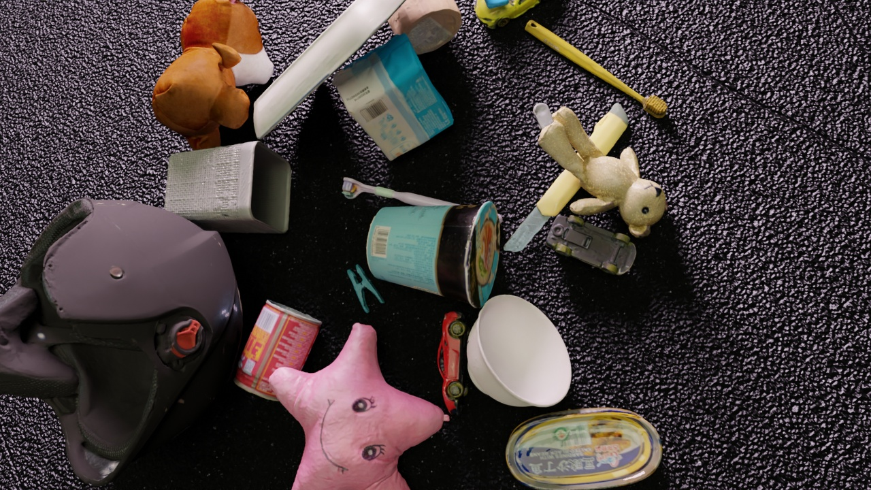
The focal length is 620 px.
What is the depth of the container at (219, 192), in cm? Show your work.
Edge pixels: (166, 187), (291, 187)
Actual size ≈ 14.4 cm
Size in pixels = 291 - 166 = 125 px
Distance = focal length · actual size / size in pixels = 620 · 14.4 / 125 = 71.4 cm
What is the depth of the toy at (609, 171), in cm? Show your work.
Edge pixels: (538, 138), (662, 216)
Actual size ≈ 15.2 cm
Size in pixels = √((662 - 538)² + (216 - 138)²) = 146 px
Distance = focal length · actual size / size in pixels = 620 · 15.2 / 146 = 64.5 cm
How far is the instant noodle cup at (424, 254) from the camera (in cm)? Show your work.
Edge pixels: (365, 254), (499, 254)
Actual size ≈ 14.1 cm
Size in pixels = 499 - 365 = 134 px
Distance = focal length · actual size / size in pixels = 620 · 14.1 / 134 = 65.2 cm
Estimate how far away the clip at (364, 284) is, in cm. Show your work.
Edge pixels: (356, 264), (381, 303)
Actual size ≈ 5.2 cm
Size in pixels = √((381 - 356)² + (303 - 264)²) = 46 px
Distance = focal length · actual size / size in pixels = 620 · 5.2 / 46 = 70.1 cm
